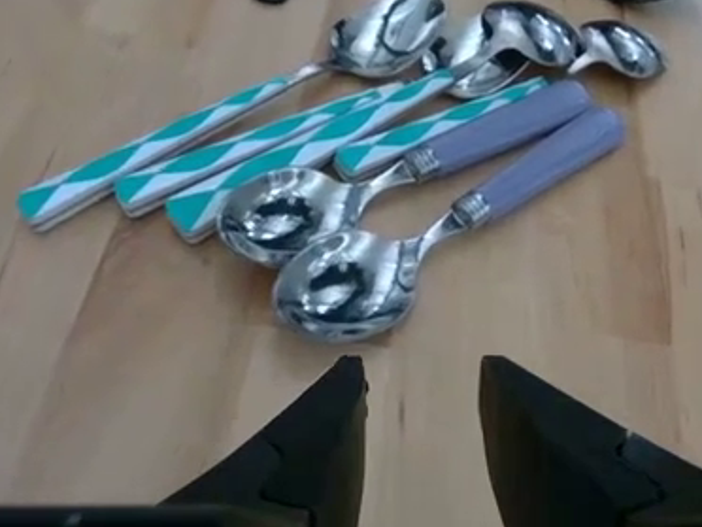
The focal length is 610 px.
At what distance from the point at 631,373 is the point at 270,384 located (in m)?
0.112

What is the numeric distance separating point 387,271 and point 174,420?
2.87 inches

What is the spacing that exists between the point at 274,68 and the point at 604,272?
0.146 meters

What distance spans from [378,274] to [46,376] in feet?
0.314

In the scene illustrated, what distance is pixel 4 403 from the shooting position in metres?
0.164

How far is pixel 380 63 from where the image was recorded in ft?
0.786

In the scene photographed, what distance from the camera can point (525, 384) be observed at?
92 millimetres

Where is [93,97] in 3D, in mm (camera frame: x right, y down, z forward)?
(-92, -60, 224)

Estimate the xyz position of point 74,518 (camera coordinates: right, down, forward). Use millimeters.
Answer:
(-16, 14, 35)

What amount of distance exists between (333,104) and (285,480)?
180 millimetres

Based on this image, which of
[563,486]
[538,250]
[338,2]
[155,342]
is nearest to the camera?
[563,486]

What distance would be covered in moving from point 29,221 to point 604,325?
186mm

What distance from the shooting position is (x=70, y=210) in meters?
0.195

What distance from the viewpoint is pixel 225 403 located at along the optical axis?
0.170 meters

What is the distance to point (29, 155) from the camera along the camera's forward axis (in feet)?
0.679

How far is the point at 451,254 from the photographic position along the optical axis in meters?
0.206

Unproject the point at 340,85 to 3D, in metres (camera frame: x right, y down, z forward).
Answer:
(-0.004, -0.070, 0.242)

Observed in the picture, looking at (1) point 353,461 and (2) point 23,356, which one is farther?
(2) point 23,356

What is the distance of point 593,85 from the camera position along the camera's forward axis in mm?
261

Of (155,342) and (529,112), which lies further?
(529,112)

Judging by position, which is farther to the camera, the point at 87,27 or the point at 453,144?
the point at 87,27

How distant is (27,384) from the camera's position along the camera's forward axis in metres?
0.167

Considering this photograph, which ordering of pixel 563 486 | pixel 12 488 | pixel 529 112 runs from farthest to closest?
pixel 529 112 > pixel 12 488 > pixel 563 486
